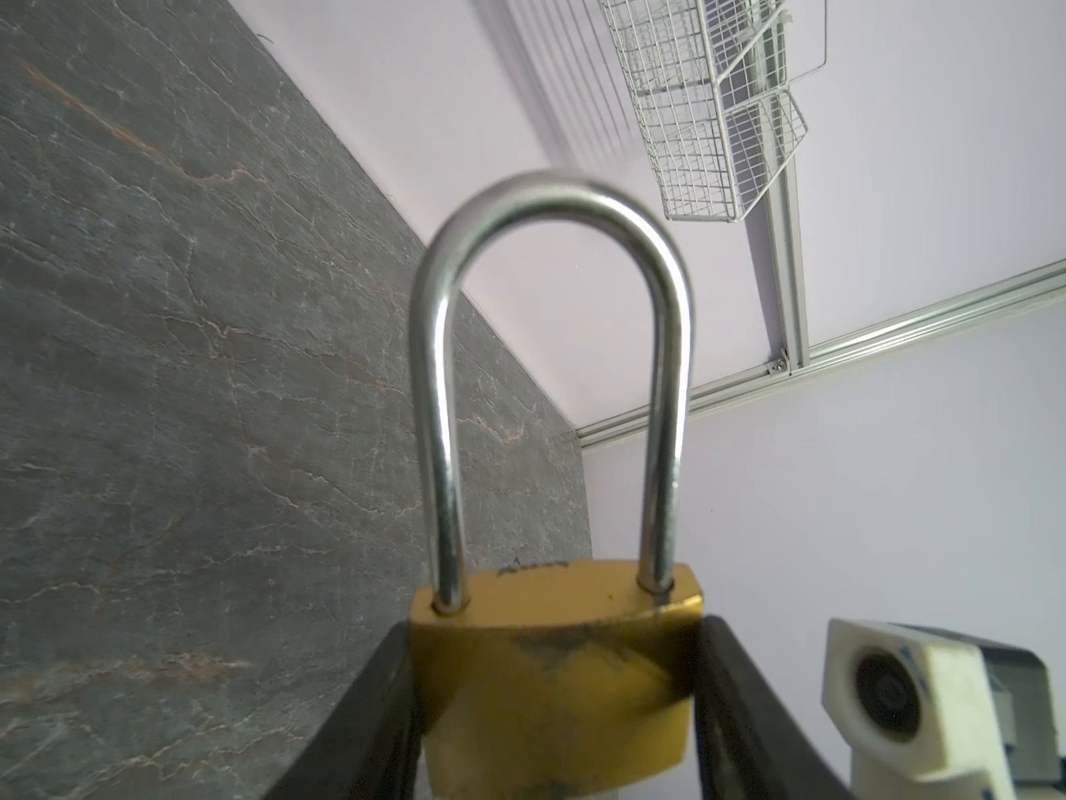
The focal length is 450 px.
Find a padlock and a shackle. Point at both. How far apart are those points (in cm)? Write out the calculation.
Padlock: at (550, 651), depth: about 7.6 cm
Shackle: at (537, 195), depth: about 6.4 cm
Offset across the image: about 6.7 cm
Depth offset = 7.6 - 6.4 = 1.2 cm
Distance = sqrt(offset across the image^2 + depth offset^2) = sqrt(6.7^2 + 1.2^2) = 6.8 cm
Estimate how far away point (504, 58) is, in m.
0.422
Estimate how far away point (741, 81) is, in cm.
42.3
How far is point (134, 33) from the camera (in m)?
0.269
